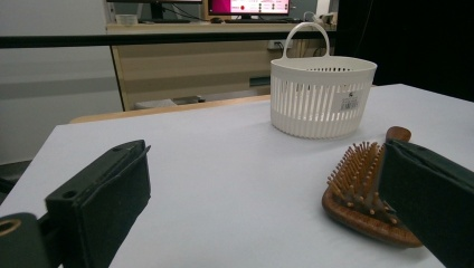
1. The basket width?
14.2 centimetres
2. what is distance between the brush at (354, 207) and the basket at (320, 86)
16.8 centimetres
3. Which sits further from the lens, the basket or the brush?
the basket
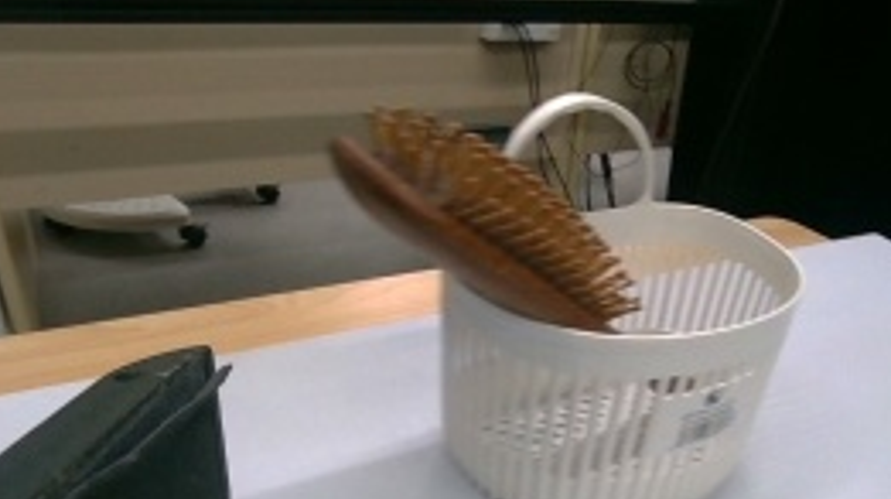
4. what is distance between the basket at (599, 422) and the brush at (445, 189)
10.7 centimetres
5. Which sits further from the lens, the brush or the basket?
the basket
